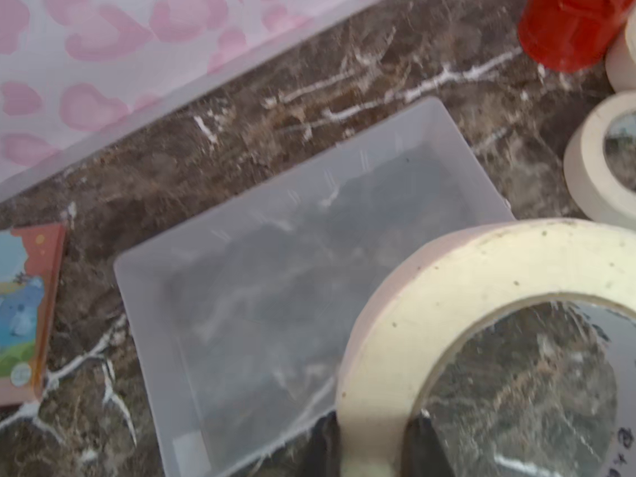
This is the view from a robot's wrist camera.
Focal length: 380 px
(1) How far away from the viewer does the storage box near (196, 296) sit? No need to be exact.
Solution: About 356 millimeters.
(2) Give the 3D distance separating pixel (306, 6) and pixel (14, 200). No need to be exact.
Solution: About 353 millimeters.
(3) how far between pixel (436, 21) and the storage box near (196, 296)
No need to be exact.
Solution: About 358 millimeters.
